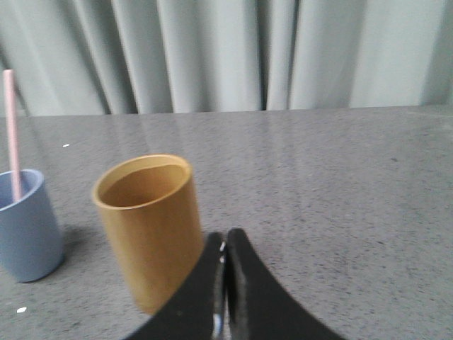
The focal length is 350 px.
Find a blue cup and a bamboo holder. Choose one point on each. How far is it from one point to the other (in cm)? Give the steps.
Blue cup: pixel (27, 227), depth ≈ 34.3 cm
Bamboo holder: pixel (150, 227), depth ≈ 27.0 cm
Gap across the image ≈ 13.5 cm
Depth gap = 34.3 − 27.0 = 7.3 cm
Straight-line distance = √(gap across the image² + depth gap²) = √(13.5² + 7.3²) = 15.3 cm
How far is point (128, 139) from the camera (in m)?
0.658
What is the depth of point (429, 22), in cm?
55.8
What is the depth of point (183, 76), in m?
0.703
